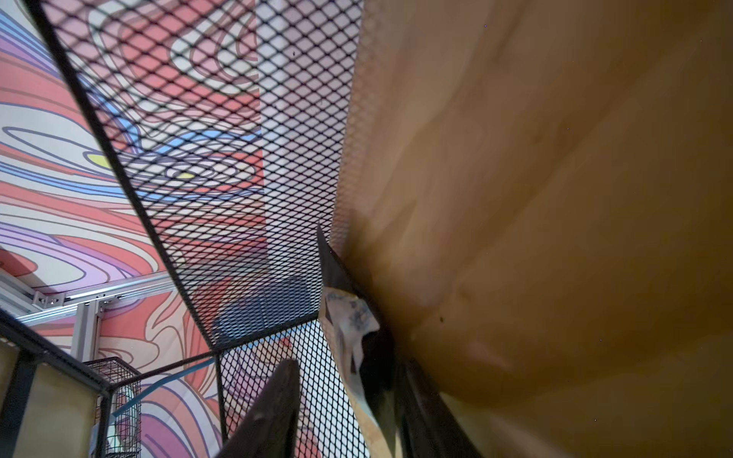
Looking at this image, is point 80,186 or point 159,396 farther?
point 159,396

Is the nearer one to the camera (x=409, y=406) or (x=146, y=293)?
(x=409, y=406)

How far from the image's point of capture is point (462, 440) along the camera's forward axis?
0.060m

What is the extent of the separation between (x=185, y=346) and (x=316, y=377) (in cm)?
39.9

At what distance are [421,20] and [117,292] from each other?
0.774m

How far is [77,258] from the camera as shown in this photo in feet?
1.659

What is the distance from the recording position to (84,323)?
1.723 ft

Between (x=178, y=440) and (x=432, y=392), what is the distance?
2.031 ft

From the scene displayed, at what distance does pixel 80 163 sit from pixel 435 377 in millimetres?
541

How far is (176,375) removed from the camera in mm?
524

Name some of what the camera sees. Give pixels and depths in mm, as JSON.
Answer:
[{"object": "tea bag", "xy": [349, 329], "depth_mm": 97}]

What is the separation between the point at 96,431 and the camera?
158mm

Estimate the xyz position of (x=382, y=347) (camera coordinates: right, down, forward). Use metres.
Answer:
(0.009, 0.040, 0.092)

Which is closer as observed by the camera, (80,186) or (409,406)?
(409,406)

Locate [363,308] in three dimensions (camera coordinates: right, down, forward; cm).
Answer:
(0.3, 2.8, 9.7)

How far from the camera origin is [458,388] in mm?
74

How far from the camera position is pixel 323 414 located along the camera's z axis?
3.13 inches

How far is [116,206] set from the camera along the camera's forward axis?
1.484ft
